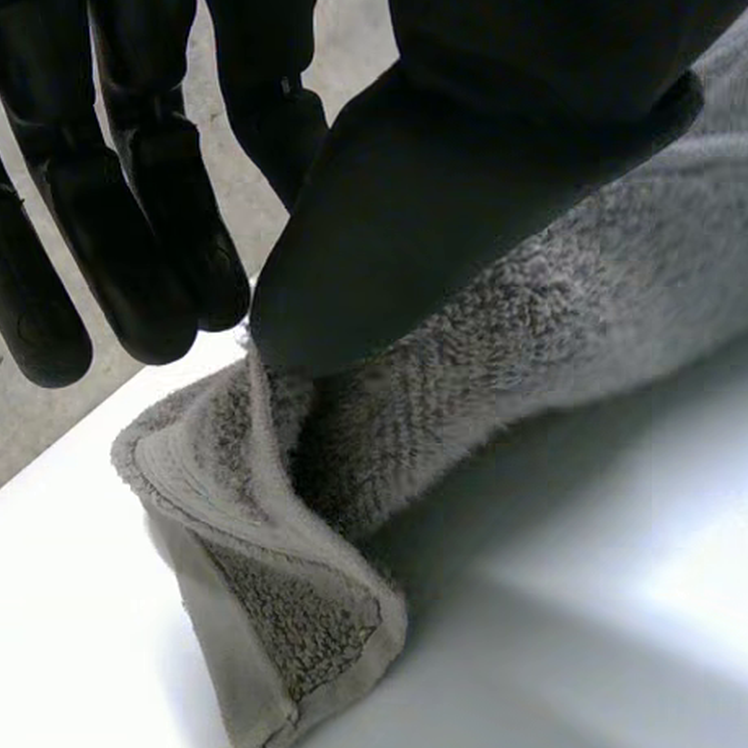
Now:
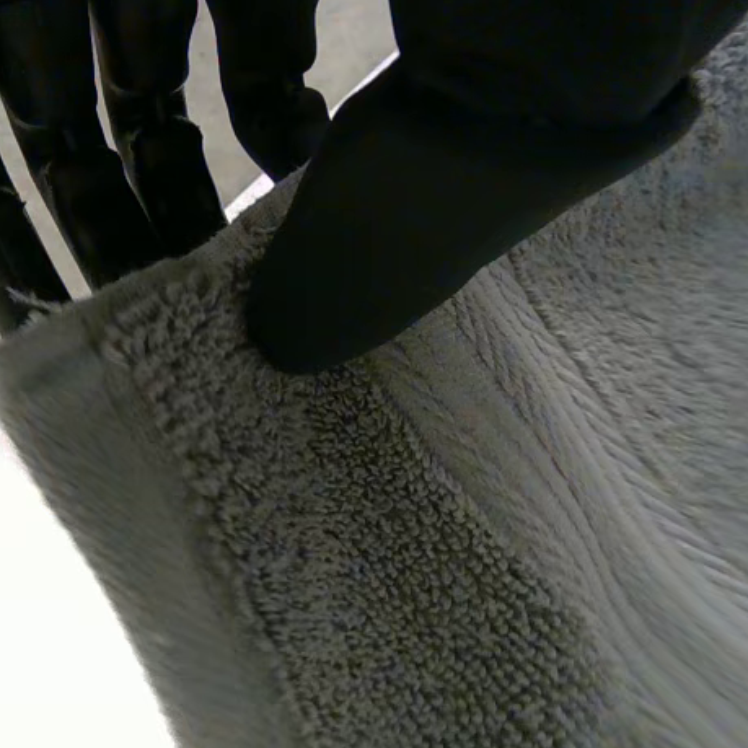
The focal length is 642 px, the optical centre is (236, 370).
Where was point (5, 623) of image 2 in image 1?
out of view
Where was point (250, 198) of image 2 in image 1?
hidden
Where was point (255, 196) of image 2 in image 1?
hidden
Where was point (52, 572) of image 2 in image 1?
out of view
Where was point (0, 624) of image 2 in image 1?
out of view
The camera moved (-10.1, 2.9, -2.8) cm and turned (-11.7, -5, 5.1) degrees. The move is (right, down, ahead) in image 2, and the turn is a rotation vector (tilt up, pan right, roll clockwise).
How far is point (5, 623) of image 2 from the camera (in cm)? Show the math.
In image 1: out of view, so can't triangulate
Depth ~ 35.2 cm
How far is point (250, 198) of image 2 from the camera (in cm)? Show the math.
In image 1: hidden, so can't triangulate
Depth ~ 69.4 cm
